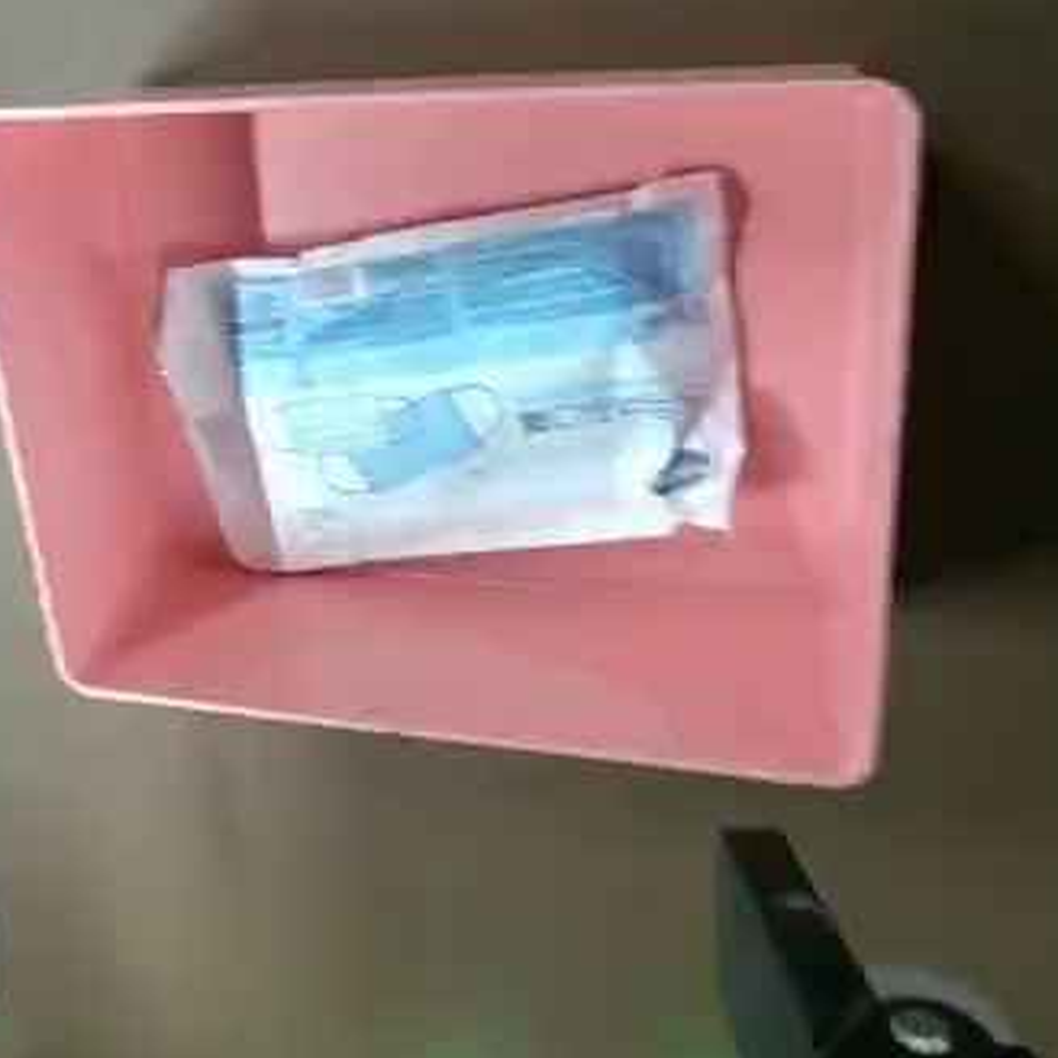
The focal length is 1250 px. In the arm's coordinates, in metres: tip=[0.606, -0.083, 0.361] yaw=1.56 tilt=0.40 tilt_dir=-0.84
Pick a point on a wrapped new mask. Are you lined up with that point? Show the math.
Wrapped new mask: at (459, 414)
Spot straight below the gripper: (686, 217)
Error right in the image ≈ -0.084 m
Error up in the image ≈ -0.084 m
Image right, in the arm's axes = (cos(yaw), sin(yaw)) = (cos(1.56), sin(1.56)) = (0.011, 1.000)
Image up, in the arm's axes = (-sin(yaw), cos(yaw)) = (-1.000, 0.011)
Move = error right × image right + error up × image up = -0.084 × (0.011, 1.000) + (-0.084) × (-1.000, 0.011) = (0.083, -0.085) m
Target = tip + move = (0.606, -0.083) + (0.083, -0.085) = (0.689, -0.168) m
Length of the move = √(0.083² + (-0.085)²) = 0.119 m
Lined up (within 0.02 m)? 0.119 ≥ 0.02, so no
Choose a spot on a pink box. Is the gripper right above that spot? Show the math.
Pink box: at (830, 446)
Spot straight below the gripper: (686, 217)
Error right in the image ≈ 0.060 m
Error up in the image ≈ -0.088 m
Image right, in the arm's axes = (cos(yaw), sin(yaw)) = (cos(1.56), sin(1.56)) = (0.011, 1.000)
Image up, in the arm's axes = (-sin(yaw), cos(yaw)) = (-1.000, 0.011)
Move = error right × image right + error up × image up = 0.060 × (0.011, 1.000) + (-0.088) × (-1.000, 0.011) = (0.089, 0.059) m
Target = tip + move = (0.606, -0.083) + (0.089, 0.059) = (0.695, -0.024) m
Length of the move = √(0.089² + 0.059²) = 0.107 m
Lined up (within 0.02 m)? 0.107 ≥ 0.02, so no
